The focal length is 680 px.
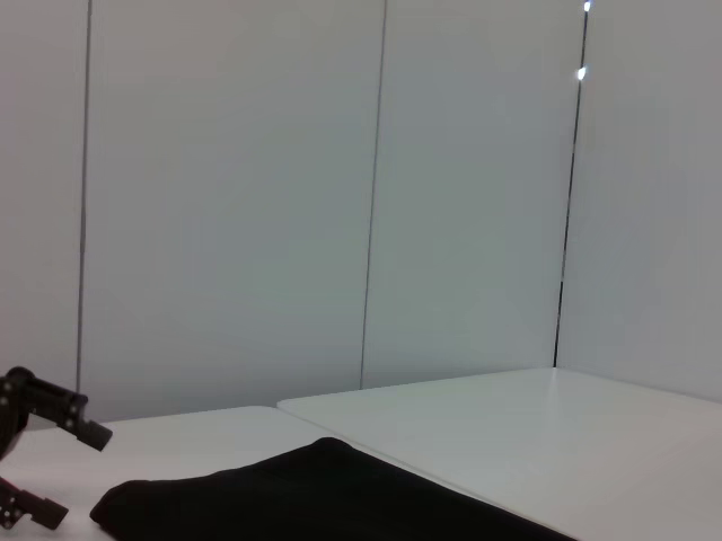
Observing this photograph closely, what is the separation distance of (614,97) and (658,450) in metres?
0.620

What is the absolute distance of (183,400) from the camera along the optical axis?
870mm

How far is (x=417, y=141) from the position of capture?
40.64 inches

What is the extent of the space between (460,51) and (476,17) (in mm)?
61

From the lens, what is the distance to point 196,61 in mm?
844

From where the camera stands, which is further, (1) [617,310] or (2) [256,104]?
(1) [617,310]

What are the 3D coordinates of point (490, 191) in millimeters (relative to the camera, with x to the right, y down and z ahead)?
(200, -133, 1114)

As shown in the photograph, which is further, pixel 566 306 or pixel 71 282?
pixel 566 306

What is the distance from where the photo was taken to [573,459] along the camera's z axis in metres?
0.708

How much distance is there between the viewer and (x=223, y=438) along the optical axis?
706 mm

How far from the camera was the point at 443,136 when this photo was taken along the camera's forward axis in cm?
105.6

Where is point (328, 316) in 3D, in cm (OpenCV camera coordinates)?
(-5.6, 6.3, 97.9)

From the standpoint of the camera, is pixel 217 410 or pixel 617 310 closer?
pixel 217 410

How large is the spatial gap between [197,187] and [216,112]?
0.098 metres

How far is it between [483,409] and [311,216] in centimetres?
34.9

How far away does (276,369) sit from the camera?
0.940 meters

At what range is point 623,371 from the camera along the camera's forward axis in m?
1.120
